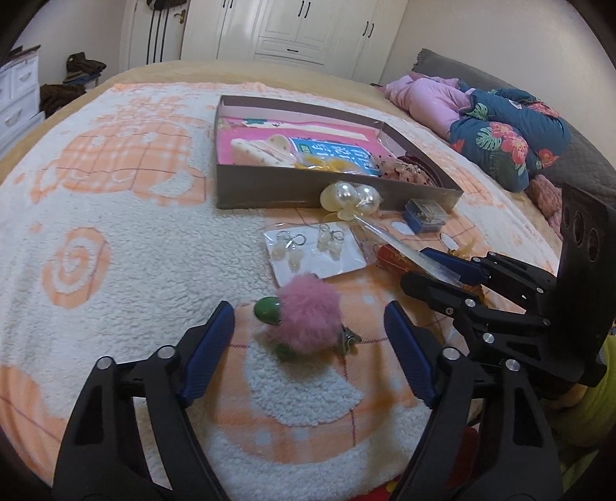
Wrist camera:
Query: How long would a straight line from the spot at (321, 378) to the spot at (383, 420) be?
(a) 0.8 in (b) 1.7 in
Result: (b) 1.7 in
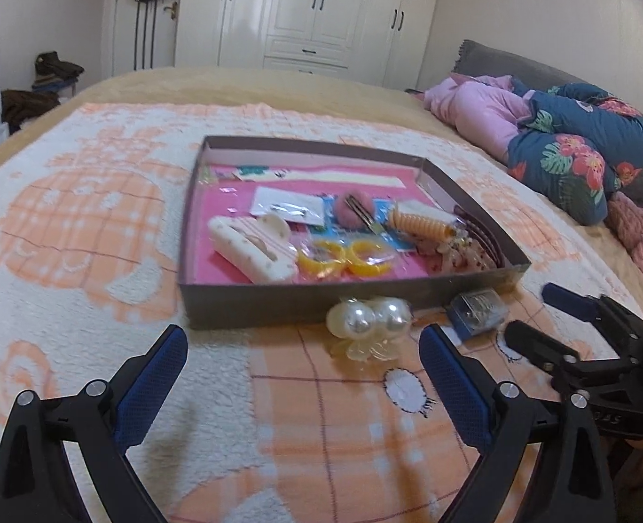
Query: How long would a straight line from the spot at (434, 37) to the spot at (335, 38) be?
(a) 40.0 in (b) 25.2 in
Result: (a) 40.0 in
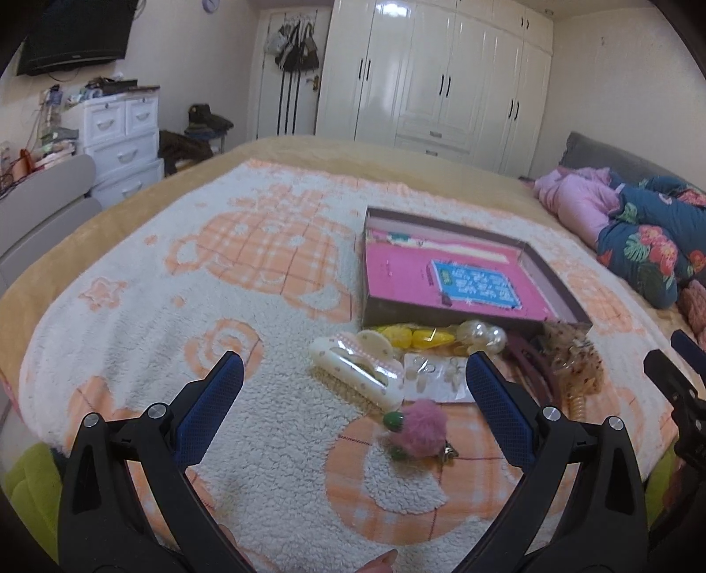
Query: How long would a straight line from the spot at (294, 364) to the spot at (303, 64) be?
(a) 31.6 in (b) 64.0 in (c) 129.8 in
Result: (c) 129.8 in
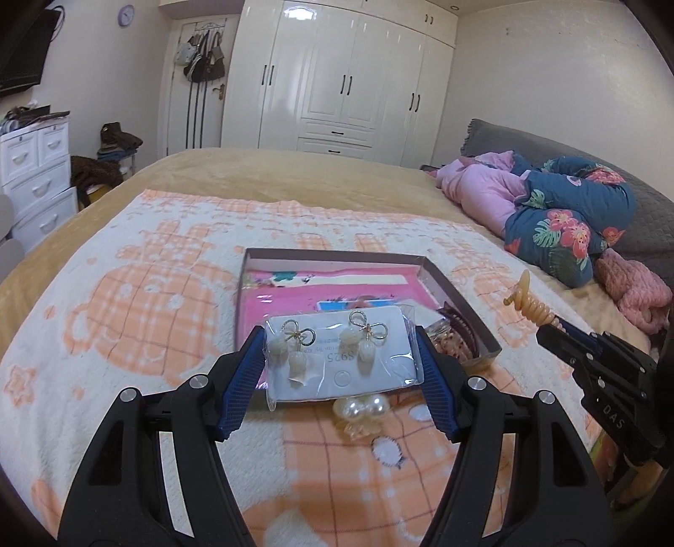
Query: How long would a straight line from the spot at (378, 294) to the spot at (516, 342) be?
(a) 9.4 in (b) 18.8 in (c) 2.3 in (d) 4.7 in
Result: (a) 9.4 in
